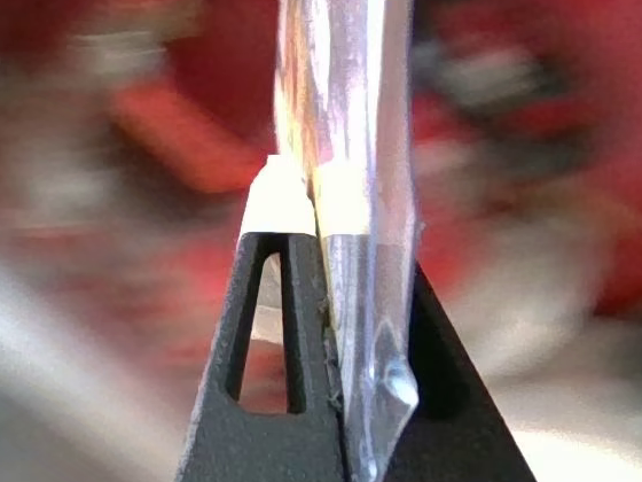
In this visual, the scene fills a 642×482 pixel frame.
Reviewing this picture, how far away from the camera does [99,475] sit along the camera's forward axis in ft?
1.694

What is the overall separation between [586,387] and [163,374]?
24.3cm

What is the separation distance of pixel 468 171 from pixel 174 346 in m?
0.212

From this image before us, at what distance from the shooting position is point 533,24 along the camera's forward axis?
14.01 inches

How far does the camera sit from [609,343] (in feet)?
1.465

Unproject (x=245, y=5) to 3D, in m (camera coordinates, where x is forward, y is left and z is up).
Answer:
(0.392, 0.040, 0.125)

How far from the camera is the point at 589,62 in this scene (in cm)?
37.8

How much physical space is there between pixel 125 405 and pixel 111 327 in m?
0.048

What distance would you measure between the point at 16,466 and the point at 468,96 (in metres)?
0.436

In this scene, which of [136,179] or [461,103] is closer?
[461,103]

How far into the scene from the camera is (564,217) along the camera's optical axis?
392mm

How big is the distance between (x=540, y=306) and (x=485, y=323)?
2.7cm

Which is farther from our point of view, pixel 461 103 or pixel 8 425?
pixel 8 425

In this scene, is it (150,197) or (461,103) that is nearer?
(461,103)

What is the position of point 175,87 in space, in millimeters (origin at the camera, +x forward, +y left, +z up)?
(391, 77, 81)

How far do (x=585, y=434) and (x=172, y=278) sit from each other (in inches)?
9.75

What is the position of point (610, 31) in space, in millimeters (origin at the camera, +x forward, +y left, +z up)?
(375, -141, 103)

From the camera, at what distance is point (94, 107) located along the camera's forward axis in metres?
0.403

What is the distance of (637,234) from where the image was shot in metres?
0.443

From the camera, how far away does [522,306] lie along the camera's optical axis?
37.1 cm

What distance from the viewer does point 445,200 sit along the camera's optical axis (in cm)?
35.3
